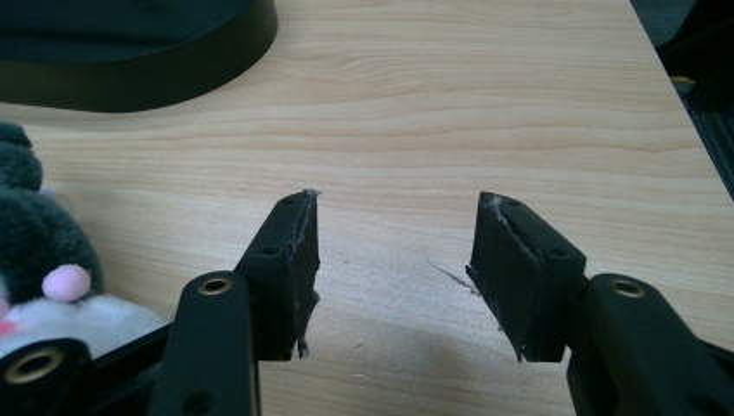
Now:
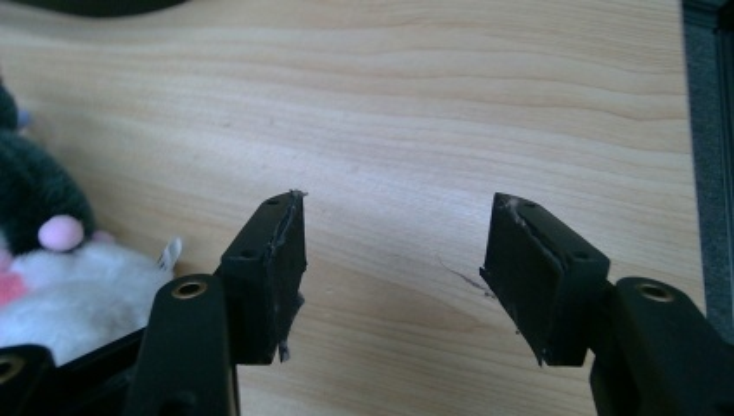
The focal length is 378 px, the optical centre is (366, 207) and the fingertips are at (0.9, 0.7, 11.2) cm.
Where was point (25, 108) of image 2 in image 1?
[50, 189]
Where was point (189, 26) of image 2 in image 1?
[209, 111]
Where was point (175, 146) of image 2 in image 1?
[192, 212]
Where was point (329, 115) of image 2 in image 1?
[345, 172]
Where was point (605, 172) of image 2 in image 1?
[633, 200]
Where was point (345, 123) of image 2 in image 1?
[361, 179]
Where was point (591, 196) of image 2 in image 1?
[624, 225]
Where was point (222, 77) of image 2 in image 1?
[239, 148]
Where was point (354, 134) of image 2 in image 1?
[371, 187]
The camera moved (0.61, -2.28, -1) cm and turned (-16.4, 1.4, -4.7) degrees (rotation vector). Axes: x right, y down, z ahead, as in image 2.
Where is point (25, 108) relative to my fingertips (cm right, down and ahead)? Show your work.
In image 1: (50, 189)
Lens distortion: small
With the camera's turn undone = (50, 189) rotated by (16.4, -1.4, 4.7) degrees = (19, 45)
Parallax in y = 45 − 108 = -63 px
Pixels from centre = 45 − 207 = -162 px
Depth = (focal length × move down − pixels from centre × move ahead) / parallax = (378 × (-2.28) − (-162) × (-1)) / (-63) = (-861.84 − 162) / (-63) = -1023.84 / (-63) = 16.3 cm
Right of the camera ≈ -14.9 cm
Down from the camera ≈ -4.3 cm
From the fingertips = (right, down, depth) − fingertips = (-14.9, -4.3, 16.3) − (0.9, 0.7, 11.2) = (-15.8, -5.0, 5.1) cm
Would closing now pinch that exact spot? no
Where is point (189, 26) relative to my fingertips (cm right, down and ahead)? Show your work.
In image 1: (209, 111)
Lens distortion: small
With the camera's turn undone = (209, 111) rotated by (16.4, -1.4, 4.7) degrees = (191, -35)
Parallax in y = -35 − 26 = -61 px
Pixels from centre = -35 − 207 = -242 px
Depth = (focal length × move down − pixels from centre × move ahead) / parallax = (378 × (-2.28) − (-242) × (-1)) / (-61) = (-861.84 − 242) / (-61) = -1103.84 / (-61) = 18.1 cm
Right of the camera = (x − centre x) × depth / focal length = (189 − 366) × 18.1 / 378 = -8.5 cm
Down from the camera = (y − centre y) × depth / focal length = (26 − 207) × 18.1 / 378 = -8.7 cm
From the fingertips = (right, down, depth) − fingertips = (-8.5, -8.7, 18.1) − (0.9, 0.7, 11.2) = (-9.4, -9.4, 6.9) cm
Would closing now pinch that exact spot? no
